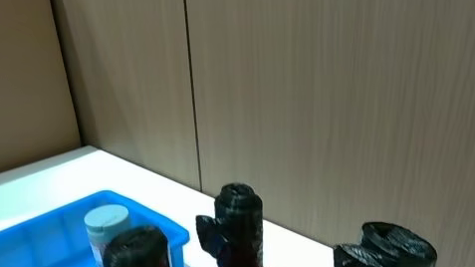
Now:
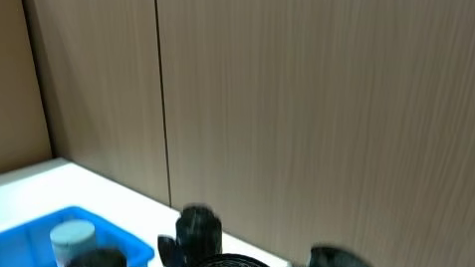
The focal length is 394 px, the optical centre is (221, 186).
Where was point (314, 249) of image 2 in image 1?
[366, 225]
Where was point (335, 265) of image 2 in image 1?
[390, 241]
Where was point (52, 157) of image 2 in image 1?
[80, 146]
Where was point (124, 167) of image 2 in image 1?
[154, 152]
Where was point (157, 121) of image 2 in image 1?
[186, 102]
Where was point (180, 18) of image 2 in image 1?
out of view
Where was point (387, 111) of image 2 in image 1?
[436, 79]
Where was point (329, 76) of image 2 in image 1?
[370, 45]
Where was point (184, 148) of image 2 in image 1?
[215, 130]
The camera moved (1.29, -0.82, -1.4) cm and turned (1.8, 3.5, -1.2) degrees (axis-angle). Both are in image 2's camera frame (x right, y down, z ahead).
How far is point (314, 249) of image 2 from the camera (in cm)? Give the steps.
In image 1: (366, 225)
Lens distortion: small
With the camera's turn undone = (366, 225) rotated by (-1.8, -3.5, 1.2) degrees = (339, 239)
Disparity in x = 339 - 314 = 25 px
Pixels from centre = 339 - 221 = 118 px
Depth = (focal length * move right - pixels from centre * move ahead) / disparity = (394 * 1.29 - 118 * (-1.4)) / 25 = (508.26 - (-165.2)) / 25 = 673.46 / 25 = 26.9 cm
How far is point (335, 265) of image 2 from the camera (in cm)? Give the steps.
In image 1: (390, 241)
Lens distortion: small
With the camera's turn undone = (390, 241) rotated by (-1.8, -3.5, 1.2) degrees = (362, 255)
Disparity in x = 362 - 335 = 27 px
Pixels from centre = 362 - 221 = 141 px
Depth = (focal length * move right - pixels from centre * move ahead) / disparity = (394 * 1.29 - 141 * (-1.4)) / 27 = (508.26 - (-197.4)) / 27 = 705.66 / 27 = 26.1 cm
